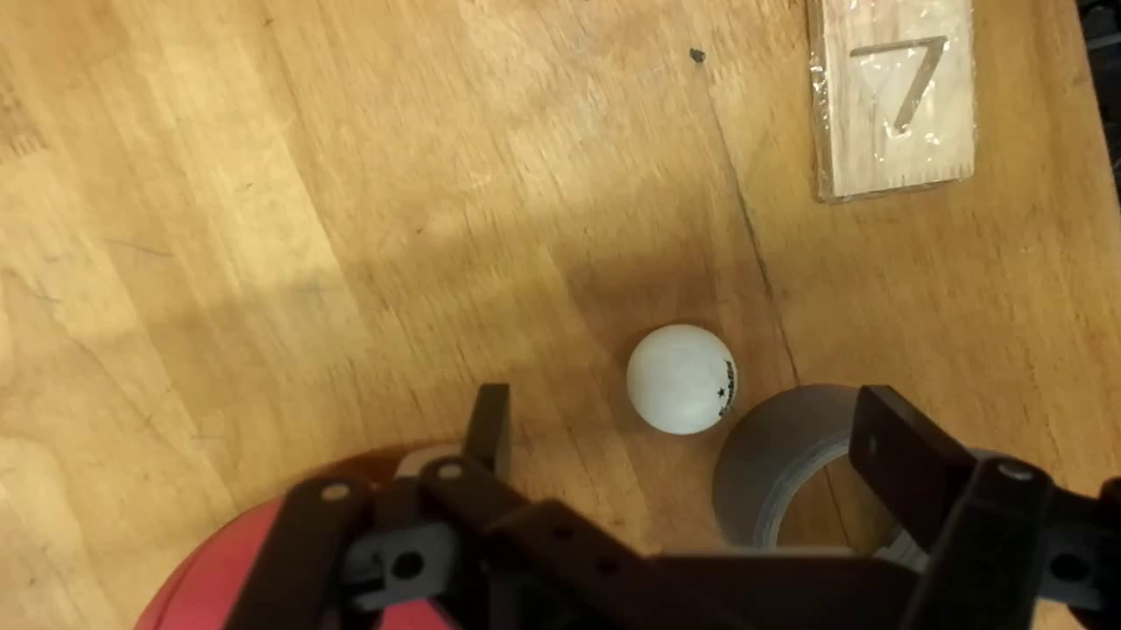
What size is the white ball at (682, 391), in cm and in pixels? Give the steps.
True size ≈ 3.9 cm
Edge pixels: (682, 325), (682, 434)
Size in pixels = 434 - 325 = 109 px
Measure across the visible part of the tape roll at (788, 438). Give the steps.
True size ≈ 7.1 cm
Edge pixels: (722, 531), (831, 385)
Size in pixels = √((831 - 722)² + (531 - 385)²) = 182 px
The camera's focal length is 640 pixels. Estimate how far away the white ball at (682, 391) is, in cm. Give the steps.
Depth = focal length · true size / size in pixels = 640 · 3.9 / 109 = 22.9 cm
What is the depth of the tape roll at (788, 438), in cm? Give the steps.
Depth = focal length · true size / size in pixels = 640 · 7.1 / 182 = 25.0 cm
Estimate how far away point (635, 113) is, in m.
0.239
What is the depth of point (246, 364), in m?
0.245
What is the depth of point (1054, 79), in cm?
24.5
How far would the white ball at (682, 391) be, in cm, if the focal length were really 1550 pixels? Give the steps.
Depth = focal length · true size / size in pixels = 1550 · 3.9 / 109 = 55.5 cm
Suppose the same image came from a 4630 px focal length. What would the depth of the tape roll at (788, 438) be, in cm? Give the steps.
Depth = focal length · true size / size in pixels = 4630 · 7.1 / 182 = 180.6 cm
